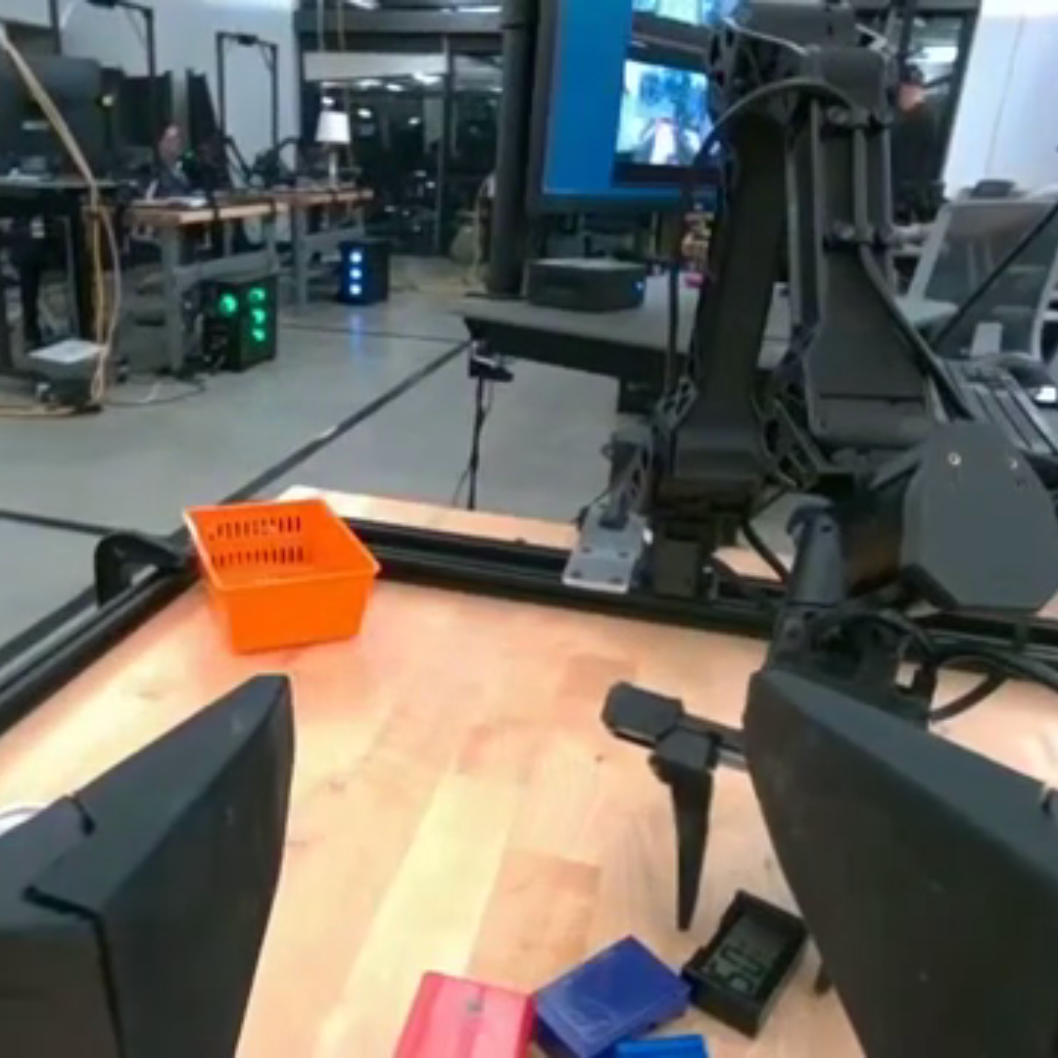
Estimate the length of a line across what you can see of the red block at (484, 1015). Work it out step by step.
True span ≈ 4.5 cm
Edge pixels: (409, 1015), (530, 1015)
Apparent span = 530 - 409 = 121 px
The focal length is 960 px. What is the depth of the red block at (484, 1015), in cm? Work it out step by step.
Distance from the camera = focal length × true span / apparent span = 960 × 4.5 / 121 = 35.7 cm
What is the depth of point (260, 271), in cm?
480.3
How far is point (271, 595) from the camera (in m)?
0.645
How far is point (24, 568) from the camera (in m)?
2.810
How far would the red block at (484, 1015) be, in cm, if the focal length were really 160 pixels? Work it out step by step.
Distance from the camera = focal length × true span / apparent span = 160 × 4.5 / 121 = 6.0 cm
